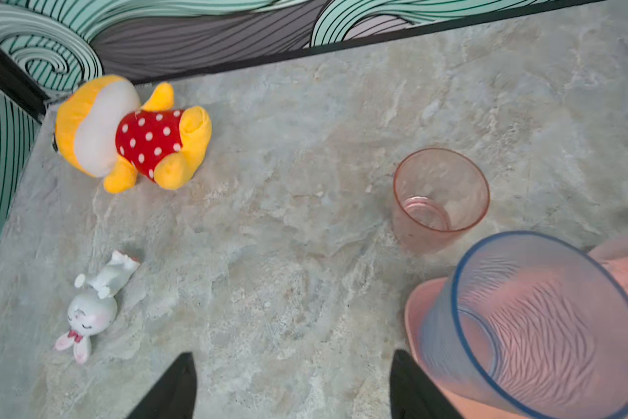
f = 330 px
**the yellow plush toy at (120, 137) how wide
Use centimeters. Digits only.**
10.8

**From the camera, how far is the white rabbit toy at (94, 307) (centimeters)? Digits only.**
30.7

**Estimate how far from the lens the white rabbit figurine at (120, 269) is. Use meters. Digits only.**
0.335

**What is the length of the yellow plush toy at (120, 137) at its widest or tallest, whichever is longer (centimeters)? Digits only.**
17.1

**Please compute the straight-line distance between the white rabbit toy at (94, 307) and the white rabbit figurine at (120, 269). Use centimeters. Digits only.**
4.0

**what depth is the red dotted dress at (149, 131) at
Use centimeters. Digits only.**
36.4

